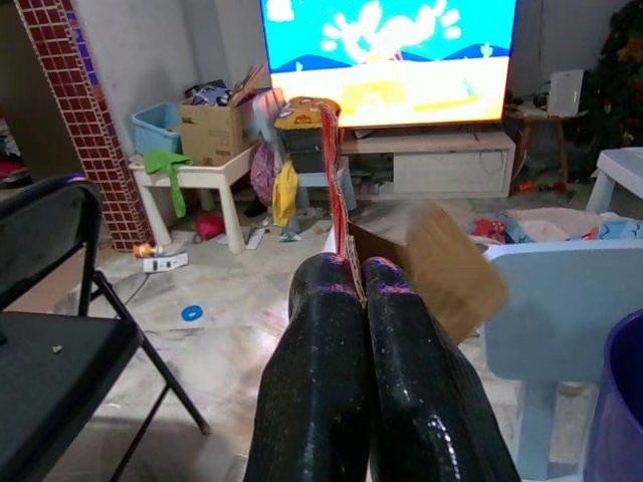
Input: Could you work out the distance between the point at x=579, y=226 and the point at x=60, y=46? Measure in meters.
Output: 1.813 m
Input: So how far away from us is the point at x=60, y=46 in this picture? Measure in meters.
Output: 1.435 m
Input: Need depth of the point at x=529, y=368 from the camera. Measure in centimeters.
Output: 52.7 cm
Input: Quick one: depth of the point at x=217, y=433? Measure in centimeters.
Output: 101.6 cm
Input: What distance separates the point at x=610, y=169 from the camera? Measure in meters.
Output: 1.152 m
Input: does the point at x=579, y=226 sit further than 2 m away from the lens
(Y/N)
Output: N
